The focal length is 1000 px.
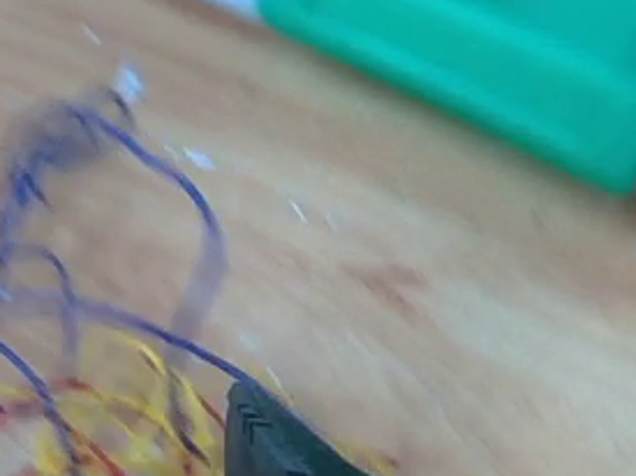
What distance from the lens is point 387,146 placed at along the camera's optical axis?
326mm

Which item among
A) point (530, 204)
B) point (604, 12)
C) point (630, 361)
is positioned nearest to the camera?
point (630, 361)

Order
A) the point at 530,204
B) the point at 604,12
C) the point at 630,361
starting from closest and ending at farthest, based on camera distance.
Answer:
the point at 630,361, the point at 530,204, the point at 604,12

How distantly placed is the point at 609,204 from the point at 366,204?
0.068 metres

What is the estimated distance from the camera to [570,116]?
28.1 cm

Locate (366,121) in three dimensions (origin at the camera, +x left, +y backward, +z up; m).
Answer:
(-0.014, -0.331, 0.037)

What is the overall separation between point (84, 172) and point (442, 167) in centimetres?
11.7

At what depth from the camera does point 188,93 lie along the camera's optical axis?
0.343 meters

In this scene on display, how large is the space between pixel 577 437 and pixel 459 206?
75mm

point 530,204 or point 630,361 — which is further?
point 530,204

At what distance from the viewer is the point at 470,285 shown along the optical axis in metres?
0.304

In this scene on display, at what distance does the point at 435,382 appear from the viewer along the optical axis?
0.292m

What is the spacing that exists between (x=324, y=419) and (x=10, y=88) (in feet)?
0.552

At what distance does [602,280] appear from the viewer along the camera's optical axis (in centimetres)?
30.1

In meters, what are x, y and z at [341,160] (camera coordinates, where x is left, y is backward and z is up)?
(-0.006, -0.326, 0.024)

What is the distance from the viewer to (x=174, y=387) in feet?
0.979

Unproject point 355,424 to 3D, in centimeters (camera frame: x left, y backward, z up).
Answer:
(-0.9, -29.0, -5.3)

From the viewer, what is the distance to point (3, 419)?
0.299m

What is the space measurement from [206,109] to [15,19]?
90 millimetres

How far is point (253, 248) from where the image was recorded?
0.315 m

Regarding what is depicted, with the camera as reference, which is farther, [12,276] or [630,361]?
[12,276]
